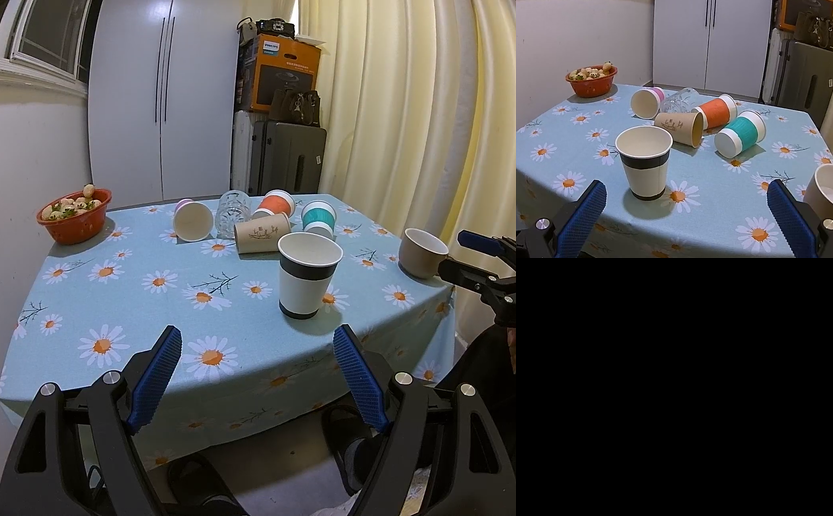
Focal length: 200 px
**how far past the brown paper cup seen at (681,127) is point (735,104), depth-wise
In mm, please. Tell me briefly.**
It's 72 millimeters deeper.

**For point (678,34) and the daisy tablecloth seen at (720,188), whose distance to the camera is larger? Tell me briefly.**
Point (678,34), I'd say.

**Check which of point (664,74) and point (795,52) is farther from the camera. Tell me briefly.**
Point (664,74) is more distant.

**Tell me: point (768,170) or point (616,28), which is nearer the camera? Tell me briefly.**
I'd say point (768,170).

